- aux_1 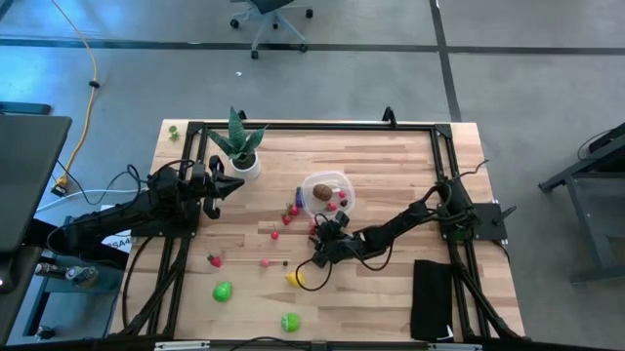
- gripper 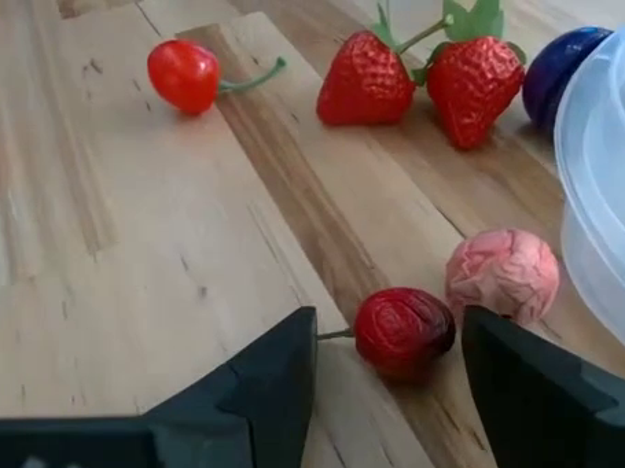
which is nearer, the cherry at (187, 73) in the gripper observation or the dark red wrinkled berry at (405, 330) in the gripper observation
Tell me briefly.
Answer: The dark red wrinkled berry is closer.
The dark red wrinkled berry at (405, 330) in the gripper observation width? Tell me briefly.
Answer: Best guess: 2.1cm.
